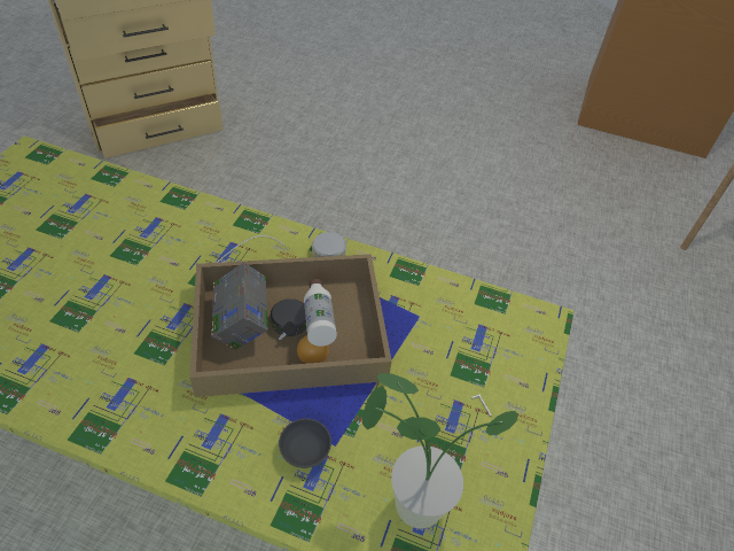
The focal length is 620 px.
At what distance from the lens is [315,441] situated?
1209mm

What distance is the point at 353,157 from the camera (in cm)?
281.8

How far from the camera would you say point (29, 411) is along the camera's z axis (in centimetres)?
121.5

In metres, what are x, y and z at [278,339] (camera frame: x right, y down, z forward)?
(-0.196, 0.140, 1.363)

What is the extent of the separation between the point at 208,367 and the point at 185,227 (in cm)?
43.4

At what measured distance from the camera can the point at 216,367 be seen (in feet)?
4.280

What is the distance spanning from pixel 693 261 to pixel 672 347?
1.613 ft

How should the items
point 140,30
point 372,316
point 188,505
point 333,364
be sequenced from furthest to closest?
1. point 140,30
2. point 372,316
3. point 333,364
4. point 188,505

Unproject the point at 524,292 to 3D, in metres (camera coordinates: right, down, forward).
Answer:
(0.599, 0.063, 2.350)

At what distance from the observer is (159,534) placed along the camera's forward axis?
1686mm

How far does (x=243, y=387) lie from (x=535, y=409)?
1.985ft

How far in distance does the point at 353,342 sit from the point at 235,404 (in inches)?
11.30

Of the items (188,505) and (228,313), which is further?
(228,313)

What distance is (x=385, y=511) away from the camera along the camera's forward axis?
1.132m

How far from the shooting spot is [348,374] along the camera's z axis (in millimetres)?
1273

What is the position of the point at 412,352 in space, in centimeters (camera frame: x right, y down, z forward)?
(10.0, 17.1, 136.6)

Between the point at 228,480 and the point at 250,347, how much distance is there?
297mm

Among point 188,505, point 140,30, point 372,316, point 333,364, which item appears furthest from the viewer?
point 140,30

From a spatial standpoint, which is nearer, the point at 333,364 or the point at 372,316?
the point at 333,364

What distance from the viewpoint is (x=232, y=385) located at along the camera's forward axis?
1.244m

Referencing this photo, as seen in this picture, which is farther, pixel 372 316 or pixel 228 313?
pixel 372 316

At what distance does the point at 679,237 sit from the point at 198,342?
2153 millimetres

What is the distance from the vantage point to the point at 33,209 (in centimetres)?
158.1
